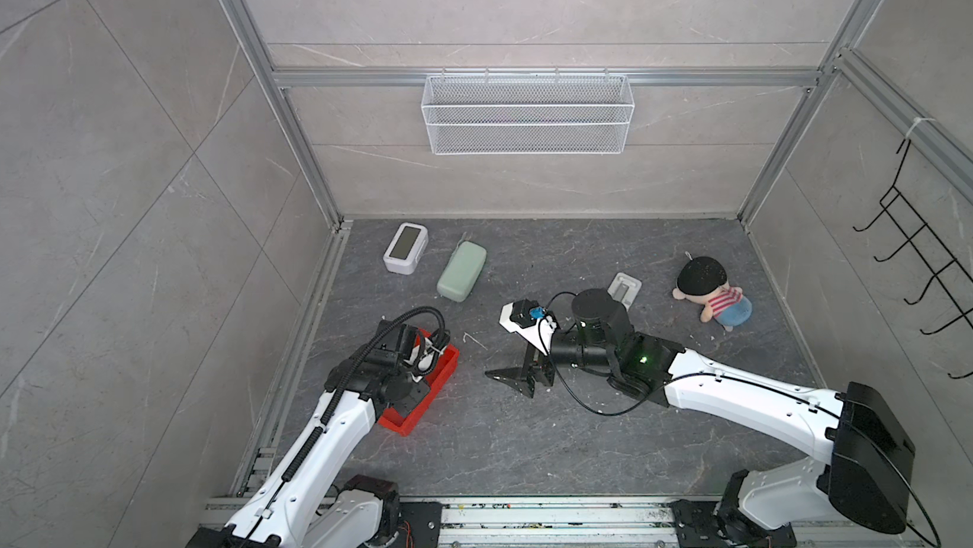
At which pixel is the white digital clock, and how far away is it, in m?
(408, 244), 1.116 m
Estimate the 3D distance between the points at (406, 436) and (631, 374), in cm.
50.3
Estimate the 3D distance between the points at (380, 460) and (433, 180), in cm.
69.6
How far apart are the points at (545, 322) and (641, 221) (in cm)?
71.6
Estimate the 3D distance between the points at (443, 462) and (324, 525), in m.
0.30
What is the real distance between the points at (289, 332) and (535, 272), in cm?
62.3
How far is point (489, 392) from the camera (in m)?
0.91
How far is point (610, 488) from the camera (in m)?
0.79
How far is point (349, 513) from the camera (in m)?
0.59
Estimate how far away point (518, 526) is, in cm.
76.3
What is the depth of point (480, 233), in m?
1.20
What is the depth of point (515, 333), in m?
0.61
